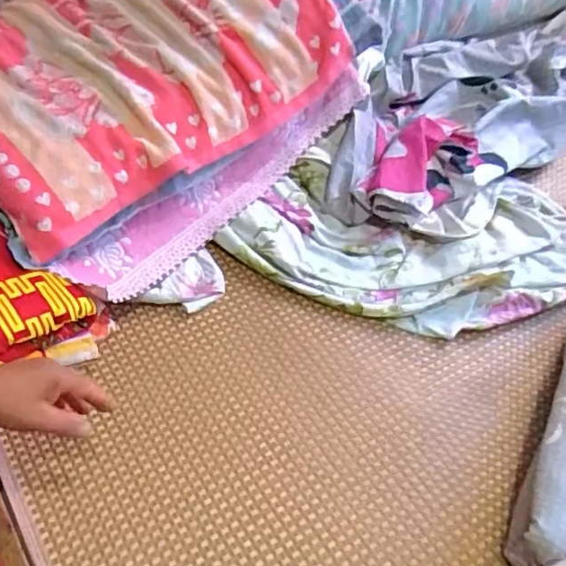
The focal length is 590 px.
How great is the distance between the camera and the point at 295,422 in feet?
2.53

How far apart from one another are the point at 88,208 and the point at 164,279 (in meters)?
0.18

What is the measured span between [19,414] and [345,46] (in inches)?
28.17

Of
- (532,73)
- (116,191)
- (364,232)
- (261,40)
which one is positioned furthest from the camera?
(532,73)

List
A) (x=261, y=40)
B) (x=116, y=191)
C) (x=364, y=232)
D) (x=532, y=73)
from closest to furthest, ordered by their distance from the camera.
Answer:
(x=116, y=191), (x=261, y=40), (x=364, y=232), (x=532, y=73)

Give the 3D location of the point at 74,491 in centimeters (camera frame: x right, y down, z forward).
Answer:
(-24.7, 24.8, 64.8)

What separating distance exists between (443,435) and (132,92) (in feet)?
2.00

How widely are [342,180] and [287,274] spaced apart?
0.20m

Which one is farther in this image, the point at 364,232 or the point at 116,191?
the point at 364,232

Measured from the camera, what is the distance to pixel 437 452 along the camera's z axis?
793 millimetres

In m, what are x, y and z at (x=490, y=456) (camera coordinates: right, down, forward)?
(0.259, 0.228, 0.808)

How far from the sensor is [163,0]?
833 mm

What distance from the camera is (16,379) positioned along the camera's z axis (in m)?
0.46

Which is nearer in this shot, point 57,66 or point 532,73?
point 57,66

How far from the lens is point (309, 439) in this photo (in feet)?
2.49

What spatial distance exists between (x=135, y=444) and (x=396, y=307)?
435mm

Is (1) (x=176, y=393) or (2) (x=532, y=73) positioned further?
(2) (x=532, y=73)

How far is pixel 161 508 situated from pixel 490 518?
39.7cm

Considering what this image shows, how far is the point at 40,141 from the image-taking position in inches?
28.07

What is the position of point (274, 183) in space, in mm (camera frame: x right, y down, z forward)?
(-22, -160, 995)

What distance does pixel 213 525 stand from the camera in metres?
0.66

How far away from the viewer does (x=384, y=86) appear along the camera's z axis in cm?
119.5

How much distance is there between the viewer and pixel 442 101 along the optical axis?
1199 mm
